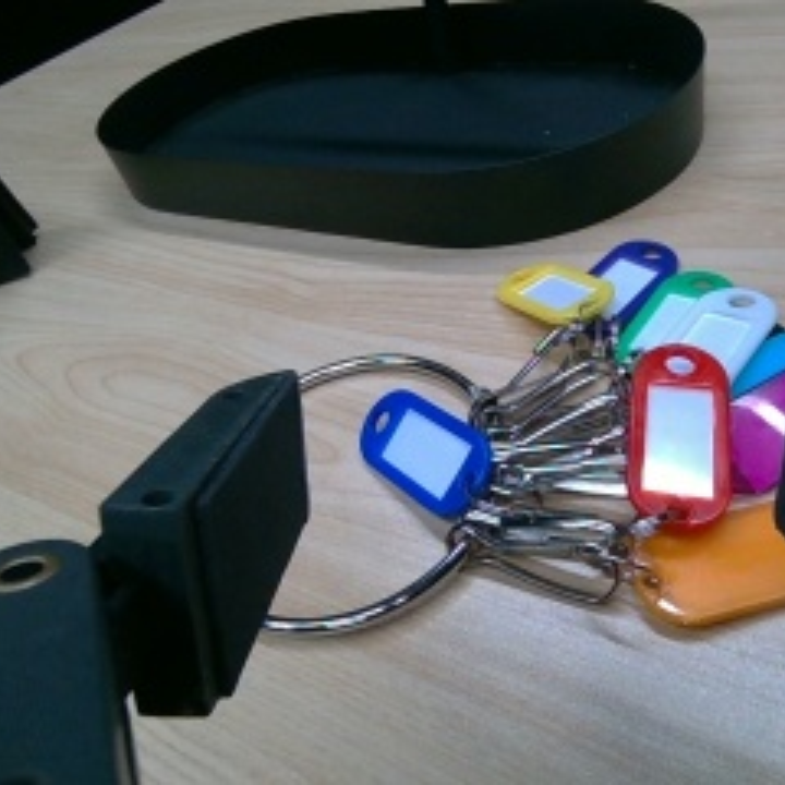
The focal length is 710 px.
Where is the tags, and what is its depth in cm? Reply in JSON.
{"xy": [642, 407], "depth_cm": 15.5}
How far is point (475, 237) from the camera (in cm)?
24.3
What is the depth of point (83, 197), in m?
0.35
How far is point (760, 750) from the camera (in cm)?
11.9
